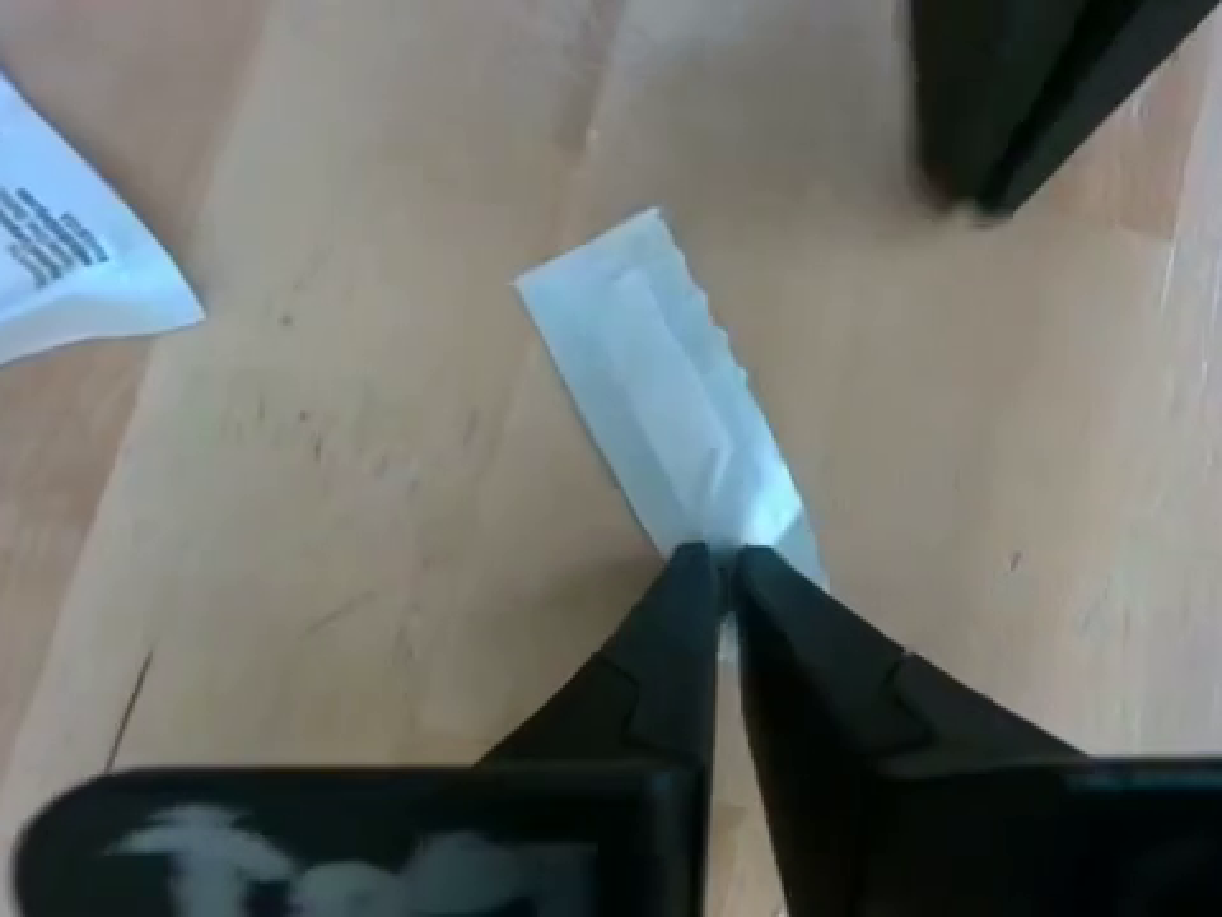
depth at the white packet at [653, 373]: 95 millimeters
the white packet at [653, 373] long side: 38 millimeters
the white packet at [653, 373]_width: 18 millimeters
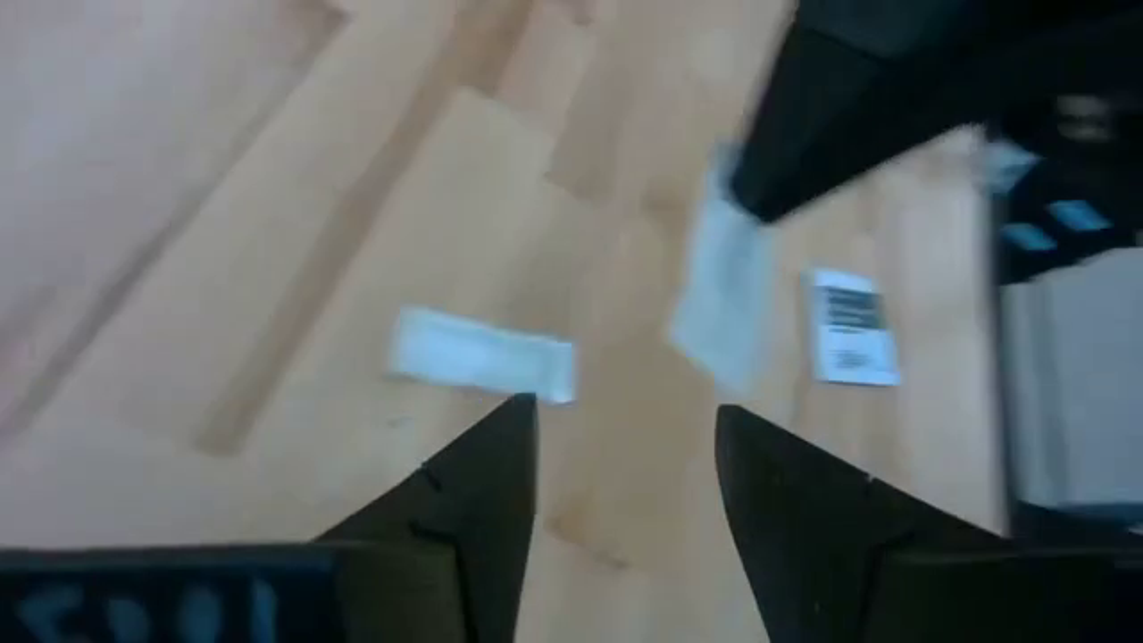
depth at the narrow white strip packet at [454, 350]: 187 millimeters
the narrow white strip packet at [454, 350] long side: 63 millimeters
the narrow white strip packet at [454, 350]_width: 21 millimeters
